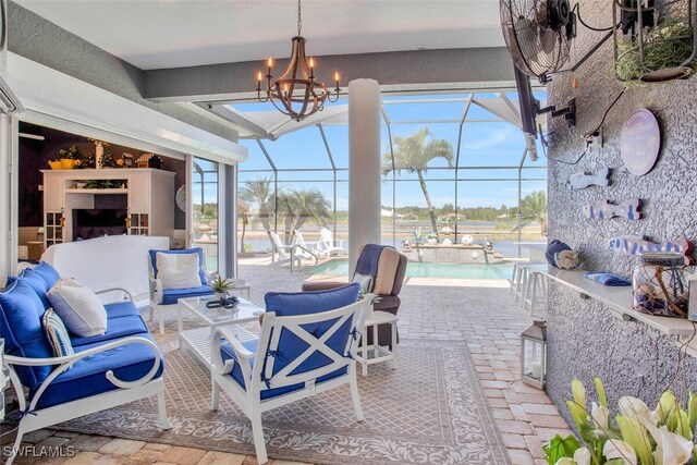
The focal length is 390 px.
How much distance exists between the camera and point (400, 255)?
11.5 ft

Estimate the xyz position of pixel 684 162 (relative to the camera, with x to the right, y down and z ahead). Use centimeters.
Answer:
(119, -25, 137)

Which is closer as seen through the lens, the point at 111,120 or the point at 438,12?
the point at 438,12

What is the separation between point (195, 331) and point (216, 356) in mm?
1338

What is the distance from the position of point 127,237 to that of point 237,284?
182 centimetres

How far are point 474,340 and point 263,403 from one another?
8.56 feet

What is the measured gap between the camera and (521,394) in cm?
276

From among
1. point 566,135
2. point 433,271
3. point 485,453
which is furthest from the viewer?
point 433,271

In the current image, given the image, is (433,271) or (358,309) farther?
(433,271)

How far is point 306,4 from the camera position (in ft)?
10.7

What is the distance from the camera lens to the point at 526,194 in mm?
9930

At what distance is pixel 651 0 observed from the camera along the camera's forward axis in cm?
146

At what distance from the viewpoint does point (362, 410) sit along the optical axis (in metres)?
2.49

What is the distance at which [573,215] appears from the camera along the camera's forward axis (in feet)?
7.90

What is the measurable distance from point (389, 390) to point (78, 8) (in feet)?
13.3

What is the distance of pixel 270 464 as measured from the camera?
6.51 feet

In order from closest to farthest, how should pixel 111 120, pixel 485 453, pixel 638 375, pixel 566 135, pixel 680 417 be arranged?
1. pixel 680 417
2. pixel 638 375
3. pixel 485 453
4. pixel 566 135
5. pixel 111 120

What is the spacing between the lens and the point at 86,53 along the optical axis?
13.0 ft

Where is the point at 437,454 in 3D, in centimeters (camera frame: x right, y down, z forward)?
(47, 119, 207)

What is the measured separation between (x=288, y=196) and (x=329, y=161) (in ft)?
4.97

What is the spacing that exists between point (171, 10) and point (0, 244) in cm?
242

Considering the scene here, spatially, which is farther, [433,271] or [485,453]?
[433,271]

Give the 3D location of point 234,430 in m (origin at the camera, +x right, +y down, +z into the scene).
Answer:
(-0.67, 1.18, 2.30)
